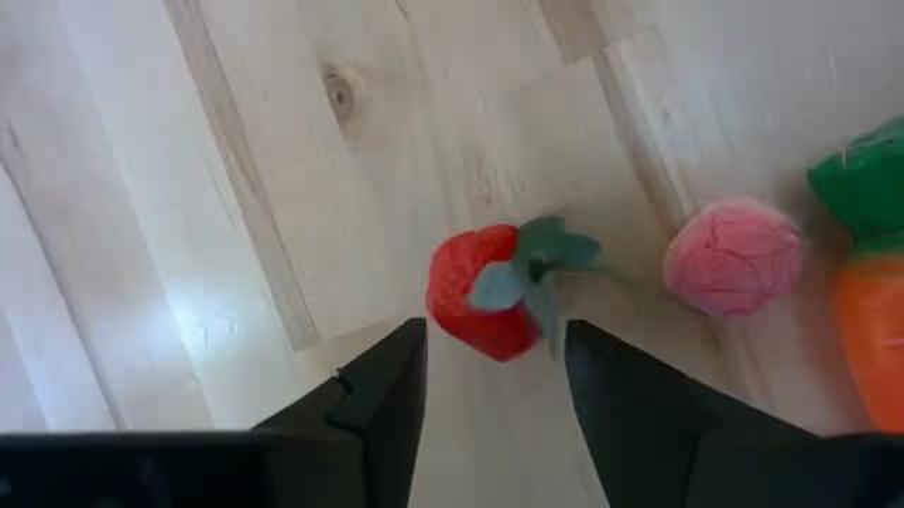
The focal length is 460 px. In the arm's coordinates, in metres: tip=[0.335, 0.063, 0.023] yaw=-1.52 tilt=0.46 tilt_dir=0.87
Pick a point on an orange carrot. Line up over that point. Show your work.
Orange carrot: at (875, 339)
Going straight down, the gripper lands at: (502, 334)
Gap right in the picture ≈ 0.073 m
Gap up in the picture ≈ 0.003 m
Picture right, in the arm's axes = (cos(yaw), sin(yaw)) = (cos(-1.52), sin(-1.52)) = (0.051, -0.999)
Picture up, in the arm's axes = (-sin(yaw), cos(yaw)) = (0.999, 0.051)
Move = gap right × picture right + gap up × picture up = 0.073 × (0.051, -0.999) + 0.003 × (0.999, 0.051) = (0.007, -0.073) m
New position = tip + move = (0.335, 0.063) + (0.007, -0.073) = (0.342, -0.010) m
Distance to move = √(0.007² + (-0.073)²) = 0.073 m
Lined up already (within 0.02 m)? 0.073 ≥ 0.02, so no
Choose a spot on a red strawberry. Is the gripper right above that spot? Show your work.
Red strawberry: at (495, 288)
Going straight down, the gripper lands at: (502, 334)
Gap right in the picture ≈ -0.001 m
Gap up in the picture ≈ 0.012 m
Picture right, in the arm's axes = (cos(yaw), sin(yaw)) = (cos(-1.52), sin(-1.52)) = (0.051, -0.999)
Picture up, in the arm's axes = (-sin(yaw), cos(yaw)) = (0.999, 0.051)
Move = gap right × picture right + gap up × picture up = -0.001 × (0.051, -0.999) + 0.012 × (0.999, 0.051) = (0.012, 0.002) m
New position = tip + move = (0.335, 0.063) + (0.012, 0.002) = (0.347, 0.065) m
Distance to move = √(0.012² + 0.002²) = 0.012 m
Lined up (within 0.02 m)? 0.012 < 0.02, so yes
